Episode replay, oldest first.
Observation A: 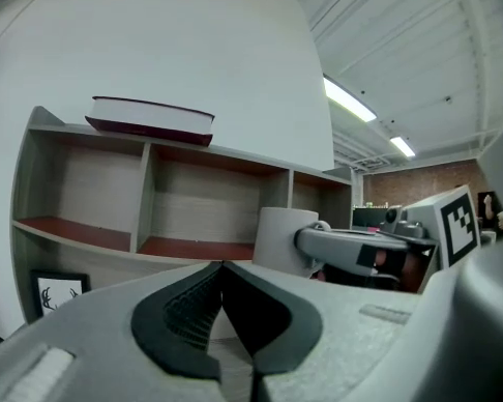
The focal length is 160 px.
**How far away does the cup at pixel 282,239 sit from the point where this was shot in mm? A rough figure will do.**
I'd say 174 millimetres.

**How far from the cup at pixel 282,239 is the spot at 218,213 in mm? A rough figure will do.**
About 275 millimetres apart.

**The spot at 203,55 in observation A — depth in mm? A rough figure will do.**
Around 385 millimetres.

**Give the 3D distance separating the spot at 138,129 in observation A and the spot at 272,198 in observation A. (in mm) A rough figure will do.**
My estimate is 339 millimetres.

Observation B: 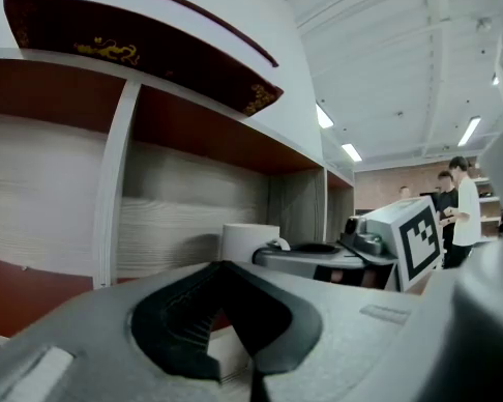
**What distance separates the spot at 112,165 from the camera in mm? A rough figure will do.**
That's 70 millimetres.

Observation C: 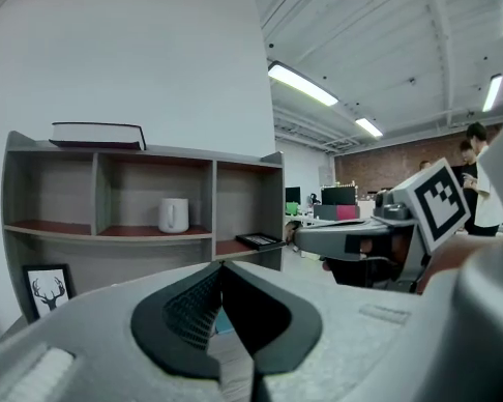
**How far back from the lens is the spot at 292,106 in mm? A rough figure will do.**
It's about 2700 millimetres away.

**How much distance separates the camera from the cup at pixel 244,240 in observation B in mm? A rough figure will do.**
Roughly 173 millimetres from the viewpoint.

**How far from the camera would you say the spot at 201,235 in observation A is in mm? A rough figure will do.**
Somewhere near 397 millimetres.

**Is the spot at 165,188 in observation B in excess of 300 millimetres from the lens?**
no

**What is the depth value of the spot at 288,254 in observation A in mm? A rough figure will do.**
Estimated at 172 millimetres.

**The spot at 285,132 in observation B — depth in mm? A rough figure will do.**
Looks like 423 millimetres.

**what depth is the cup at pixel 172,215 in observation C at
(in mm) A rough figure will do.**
Depth: 365 millimetres.

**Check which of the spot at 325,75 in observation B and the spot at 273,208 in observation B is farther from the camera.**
The spot at 325,75 in observation B is further away.

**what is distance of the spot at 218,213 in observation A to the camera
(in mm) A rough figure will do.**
Looks like 419 millimetres.

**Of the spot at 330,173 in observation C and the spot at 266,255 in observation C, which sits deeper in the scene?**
Probably the spot at 330,173 in observation C.

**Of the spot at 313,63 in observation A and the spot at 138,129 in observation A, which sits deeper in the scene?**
That would be the spot at 313,63 in observation A.

